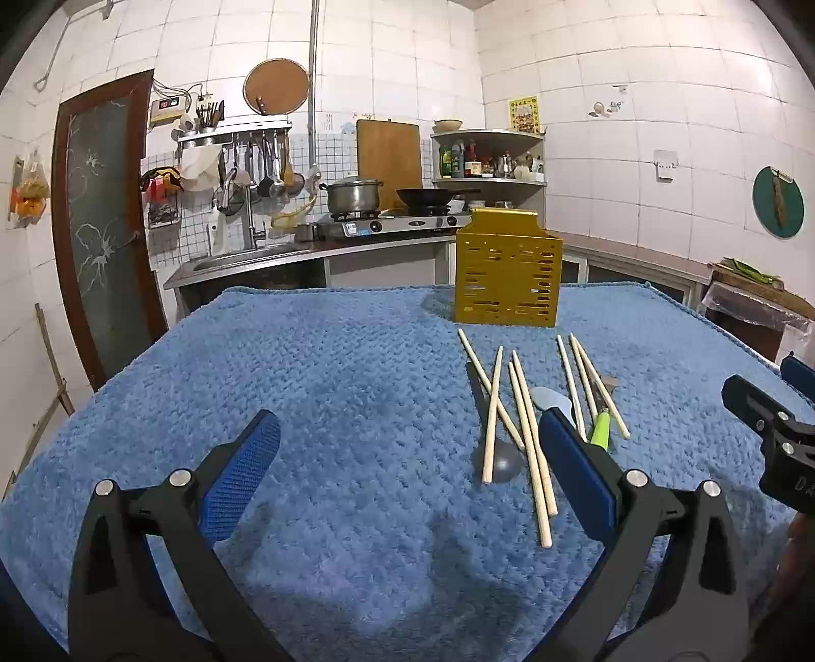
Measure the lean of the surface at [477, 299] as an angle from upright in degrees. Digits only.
1
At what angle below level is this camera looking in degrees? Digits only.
24
